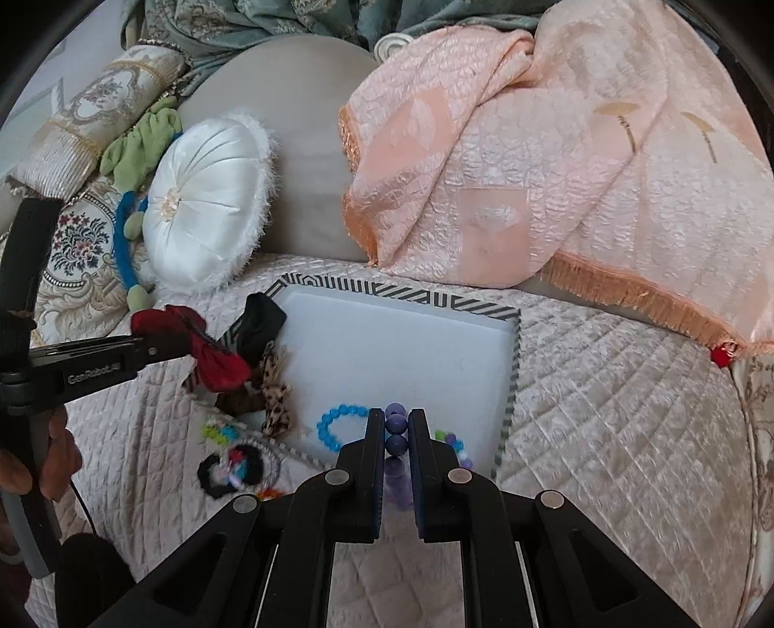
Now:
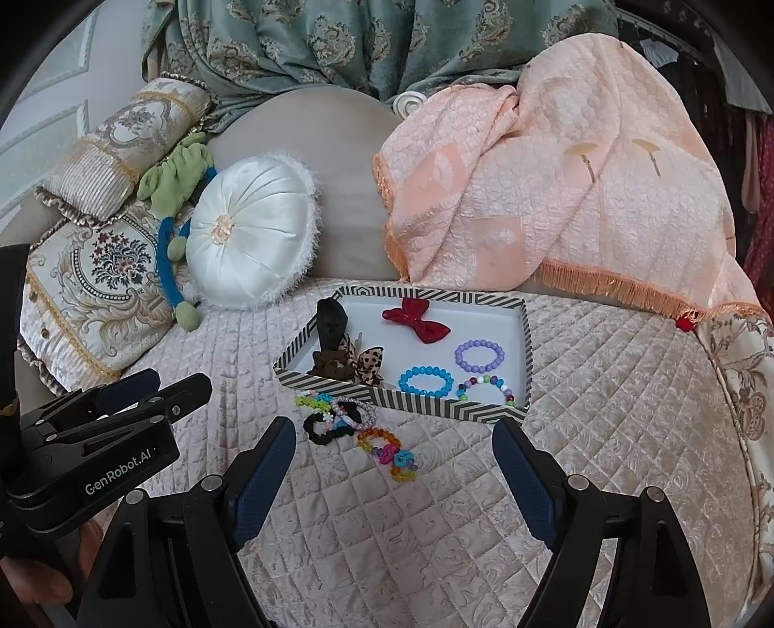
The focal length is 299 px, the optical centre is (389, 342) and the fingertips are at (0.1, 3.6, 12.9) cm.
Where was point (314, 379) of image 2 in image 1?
[214, 410]
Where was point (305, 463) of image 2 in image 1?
[196, 515]
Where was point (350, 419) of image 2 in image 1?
[235, 478]
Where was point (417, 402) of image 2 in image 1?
[331, 461]
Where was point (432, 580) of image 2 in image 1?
out of view
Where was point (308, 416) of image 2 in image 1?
[208, 456]
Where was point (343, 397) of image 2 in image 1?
[247, 437]
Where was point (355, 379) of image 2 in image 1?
[264, 414]
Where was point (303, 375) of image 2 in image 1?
[205, 403]
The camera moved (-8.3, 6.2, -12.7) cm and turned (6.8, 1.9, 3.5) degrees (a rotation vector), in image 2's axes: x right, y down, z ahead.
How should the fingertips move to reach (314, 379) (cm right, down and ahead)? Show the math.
Match in image 1: (214, 410)
Lens distortion: too large to triangulate
Estimated depth: about 36.8 cm
Right of the camera: about -9.5 cm
Down from the camera: about 4.6 cm
Offset = (right, down, depth) - fingertips = (-9.5, 4.6, 36.8) - (0.1, 3.6, 12.9) = (-9.6, 1.0, 23.9) cm
If I closed now, would that point be between the fingertips? no
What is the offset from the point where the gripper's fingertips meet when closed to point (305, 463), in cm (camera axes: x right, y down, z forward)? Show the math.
Match in image 1: (196, 515)
Lens distortion: too large to triangulate
Estimated depth: about 30.2 cm
Right of the camera: about -9.3 cm
Down from the camera: about 13.3 cm
Offset = (right, down, depth) - fingertips = (-9.3, 13.3, 30.2) - (0.1, 3.6, 12.9) = (-9.4, 9.7, 17.3) cm
If I closed now, would that point be between the fingertips? no
